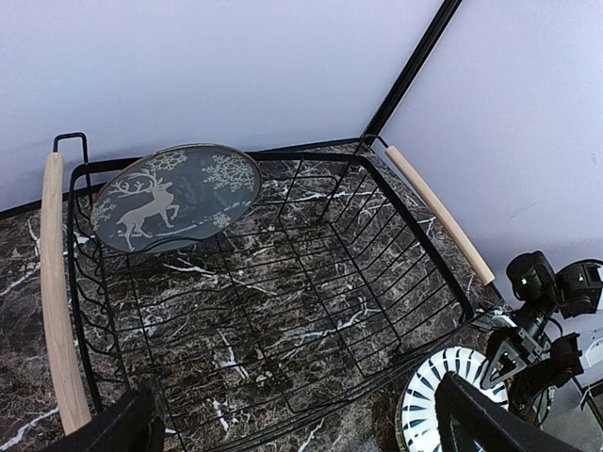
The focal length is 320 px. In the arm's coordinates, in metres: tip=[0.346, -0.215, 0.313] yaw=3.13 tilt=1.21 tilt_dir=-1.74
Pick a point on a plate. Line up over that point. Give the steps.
Plate: at (179, 195)
Where the gripper would land: (200, 446)
Error right in the picture ≈ -0.077 m
Error up in the picture ≈ 0.253 m
Picture right, in the arm's axes = (cos(yaw), sin(yaw)) = (cos(3.13), sin(3.13)) = (-1.000, 0.012)
Picture up, in the arm's axes = (-sin(yaw), cos(yaw)) = (-0.012, -1.000)
Move = error right × picture right + error up × picture up = -0.077 × (-1.000, 0.012) + 0.253 × (-0.012, -1.000) = (0.074, -0.254) m
New position = tip + move = (0.346, -0.215) + (0.074, -0.254) = (0.420, -0.469) m
Distance to move = √(0.074² + (-0.254)²) = 0.265 m
Lined up already (within 0.02 m)? 0.265 ≥ 0.02, so no
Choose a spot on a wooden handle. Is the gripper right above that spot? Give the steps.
Wooden handle: at (486, 277)
Where the gripper would land: (200, 446)
Error right in the picture ≈ 0.302 m
Error up in the picture ≈ 0.175 m
Picture right, in the arm's axes = (cos(yaw), sin(yaw)) = (cos(3.13), sin(3.13)) = (-1.000, 0.012)
Picture up, in the arm's axes = (-sin(yaw), cos(yaw)) = (-0.012, -1.000)
Move = error right × picture right + error up × picture up = 0.302 × (-1.000, 0.012) + 0.175 × (-0.012, -1.000) = (-0.304, -0.171) m
New position = tip + move = (0.346, -0.215) + (-0.304, -0.171) = (0.042, -0.386) m
Distance to move = √((-0.304)² + (-0.171)²) = 0.349 m
Lined up (within 0.02 m)? 0.349 ≥ 0.02, so no
